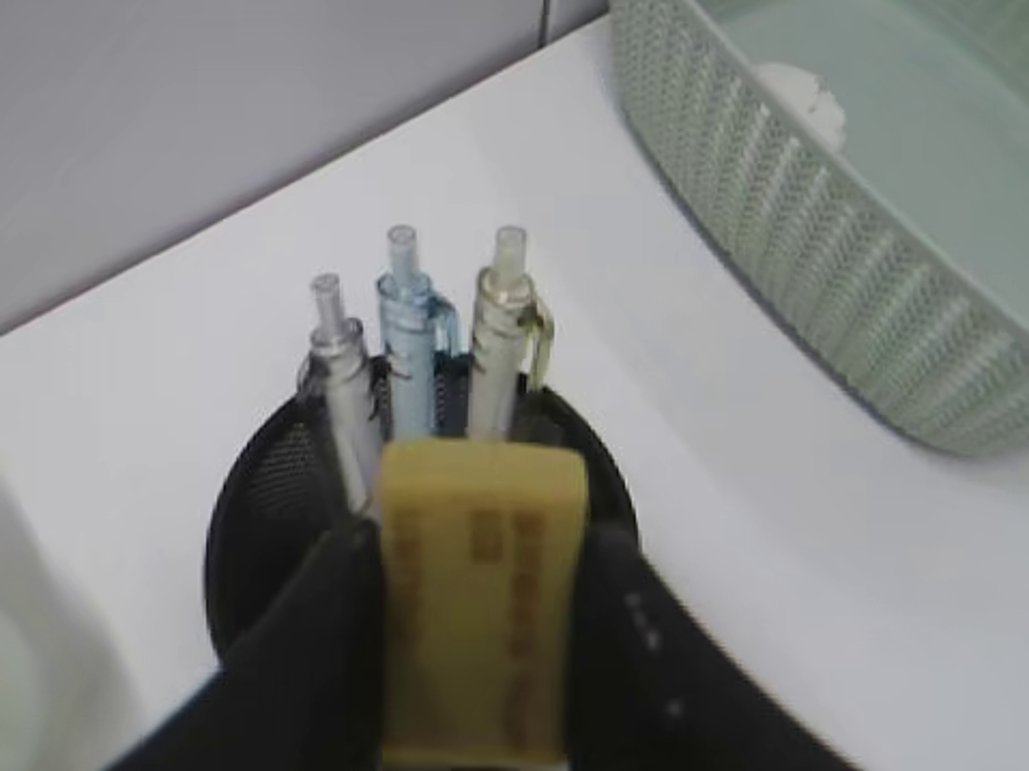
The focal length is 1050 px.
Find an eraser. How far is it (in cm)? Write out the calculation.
Location: (477, 595)
Endpoints: (484, 441), (484, 769)
Apparent size = 769 - 441 = 328 px
Real size ≈ 3.5 cm
Distance = focal length * real size / apparent size = 1050 * 3.5 / 328 = 11.2 cm
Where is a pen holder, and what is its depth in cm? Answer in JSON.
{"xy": [269, 525], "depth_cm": 21.1}
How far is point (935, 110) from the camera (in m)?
0.38
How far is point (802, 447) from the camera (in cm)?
31.6
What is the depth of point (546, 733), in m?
0.11
